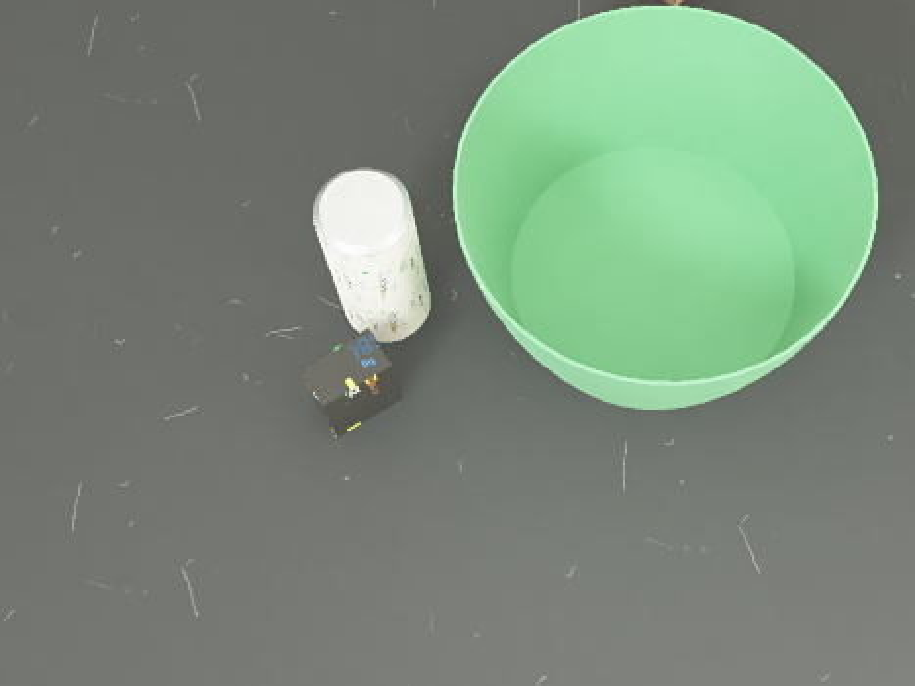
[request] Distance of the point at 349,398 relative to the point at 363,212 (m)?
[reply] 0.116 m
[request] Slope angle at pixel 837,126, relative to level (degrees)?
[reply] 82 deg
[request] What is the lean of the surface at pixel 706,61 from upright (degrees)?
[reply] 12 deg
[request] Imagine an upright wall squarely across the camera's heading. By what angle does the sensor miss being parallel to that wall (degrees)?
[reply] 68 deg
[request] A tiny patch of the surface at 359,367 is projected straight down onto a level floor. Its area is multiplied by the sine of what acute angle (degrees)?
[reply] 89 deg
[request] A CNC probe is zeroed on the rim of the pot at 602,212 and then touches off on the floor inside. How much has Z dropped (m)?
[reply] 0.115 m
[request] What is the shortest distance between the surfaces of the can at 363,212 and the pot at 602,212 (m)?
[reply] 0.023 m
